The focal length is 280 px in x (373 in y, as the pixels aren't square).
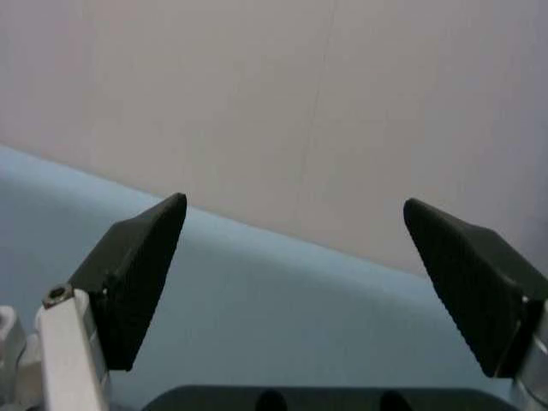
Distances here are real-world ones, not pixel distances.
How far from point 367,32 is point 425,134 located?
0.24 m

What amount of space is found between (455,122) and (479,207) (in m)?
0.19

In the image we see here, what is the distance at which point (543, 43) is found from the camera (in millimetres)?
642

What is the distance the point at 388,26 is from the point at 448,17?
0.460 ft

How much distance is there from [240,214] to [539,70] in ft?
2.53

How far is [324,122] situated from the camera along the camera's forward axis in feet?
2.29

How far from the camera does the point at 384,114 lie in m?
0.68

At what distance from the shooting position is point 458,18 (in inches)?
24.84

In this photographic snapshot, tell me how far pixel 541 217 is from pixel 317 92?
0.65 metres

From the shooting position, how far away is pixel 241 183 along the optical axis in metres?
0.72

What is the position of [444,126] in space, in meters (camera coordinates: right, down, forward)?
(0.433, -0.152, 0.682)

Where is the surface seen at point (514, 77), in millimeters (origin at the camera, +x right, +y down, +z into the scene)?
(586, -235, 659)

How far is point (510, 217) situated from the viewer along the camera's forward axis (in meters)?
0.72

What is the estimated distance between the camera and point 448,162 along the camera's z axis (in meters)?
0.70

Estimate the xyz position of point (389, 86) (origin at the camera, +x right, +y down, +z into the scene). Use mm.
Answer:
(285, -219, 662)

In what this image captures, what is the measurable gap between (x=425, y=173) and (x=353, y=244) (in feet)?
0.75

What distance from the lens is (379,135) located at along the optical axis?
0.69 meters

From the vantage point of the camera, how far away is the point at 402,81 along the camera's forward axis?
2.162 feet
